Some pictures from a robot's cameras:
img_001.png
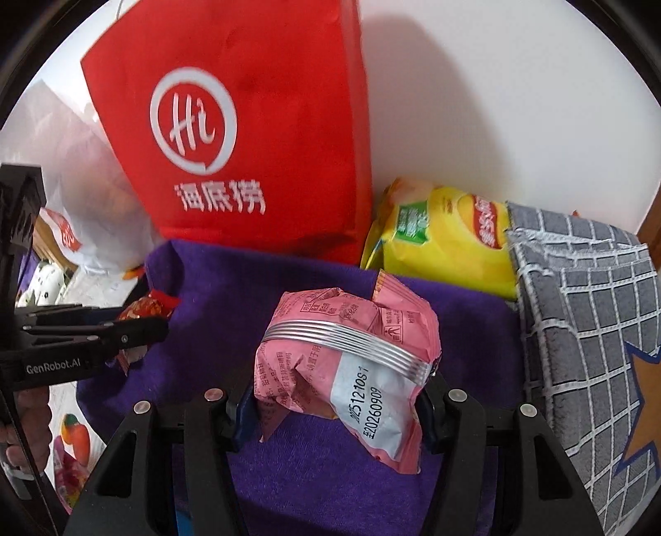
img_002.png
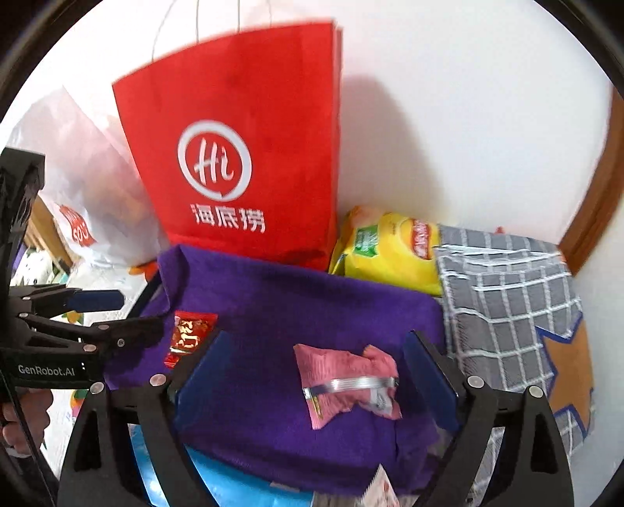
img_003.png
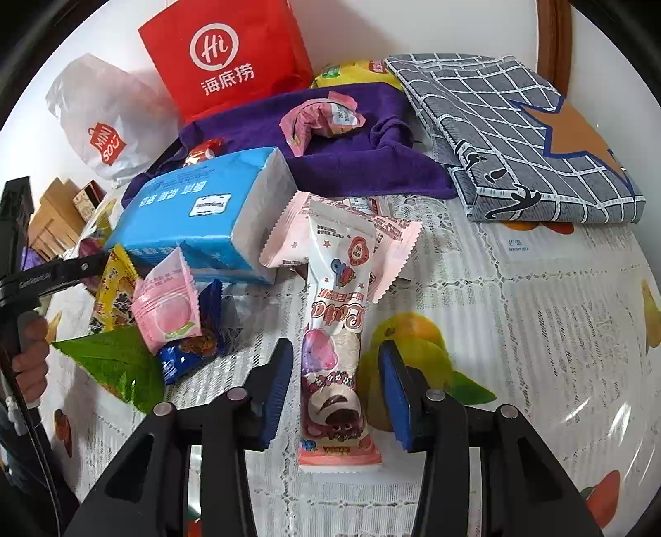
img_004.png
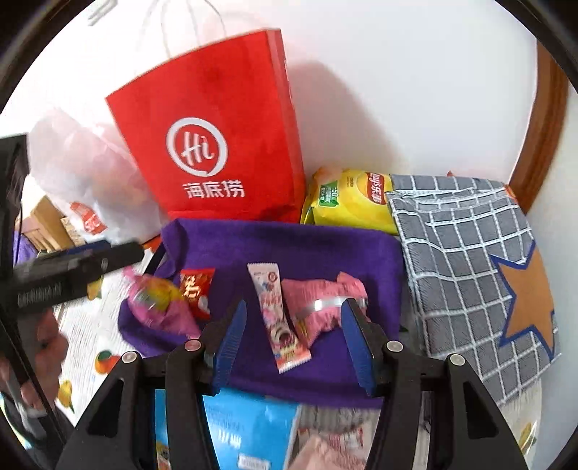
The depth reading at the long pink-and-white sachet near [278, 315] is 227 mm.
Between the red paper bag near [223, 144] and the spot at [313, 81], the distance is 167 mm.
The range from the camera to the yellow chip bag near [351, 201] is 302 mm.
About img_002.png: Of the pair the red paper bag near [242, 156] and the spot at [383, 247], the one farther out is the spot at [383, 247].
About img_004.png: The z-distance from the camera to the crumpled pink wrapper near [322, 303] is 207 mm.
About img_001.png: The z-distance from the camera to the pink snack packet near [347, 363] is 75 mm.
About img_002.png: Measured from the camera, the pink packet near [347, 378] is 174 mm away.
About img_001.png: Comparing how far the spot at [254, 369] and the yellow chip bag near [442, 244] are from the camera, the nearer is the spot at [254, 369].
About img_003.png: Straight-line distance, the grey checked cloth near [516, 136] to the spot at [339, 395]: 275 mm.
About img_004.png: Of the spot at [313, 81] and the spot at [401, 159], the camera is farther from the spot at [401, 159].
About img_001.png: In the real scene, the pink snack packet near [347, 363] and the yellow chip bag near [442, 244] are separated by 153 mm, point to point.
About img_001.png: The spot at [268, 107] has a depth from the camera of 113 mm.
